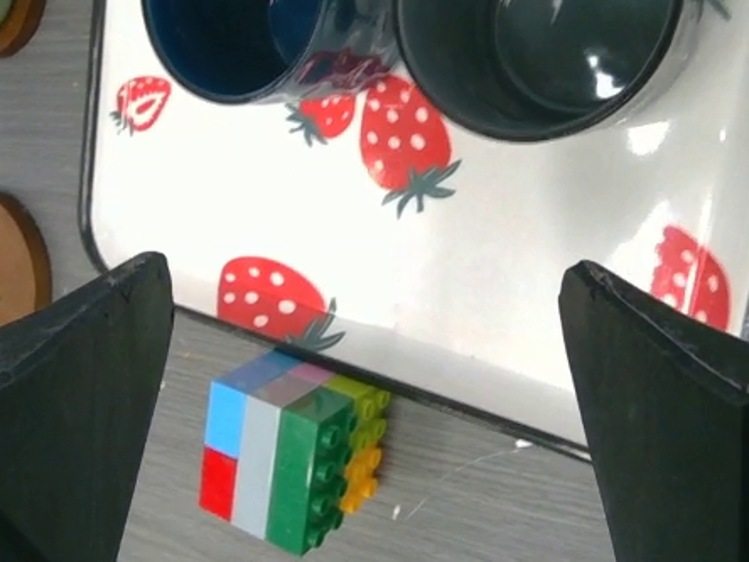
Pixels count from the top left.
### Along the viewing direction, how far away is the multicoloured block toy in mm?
308 millimetres

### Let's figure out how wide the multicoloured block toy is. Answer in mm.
90 millimetres

